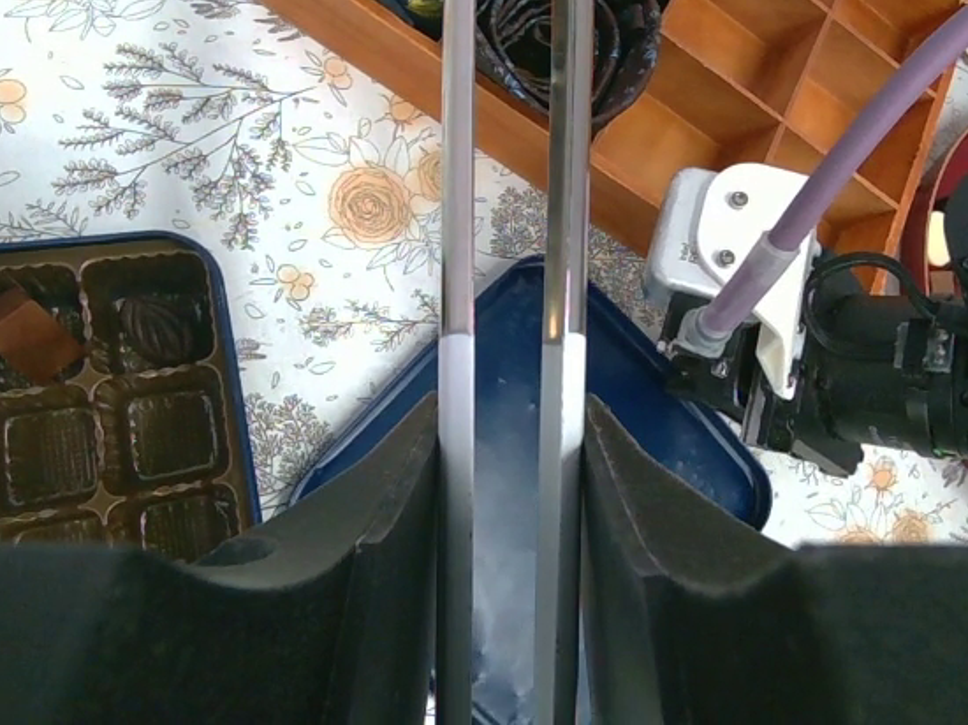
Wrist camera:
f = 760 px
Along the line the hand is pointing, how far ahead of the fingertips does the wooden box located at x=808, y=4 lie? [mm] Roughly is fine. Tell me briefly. 327 millimetres along the approach axis.
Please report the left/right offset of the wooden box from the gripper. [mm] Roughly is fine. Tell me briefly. About 163 millimetres to the right, I think.
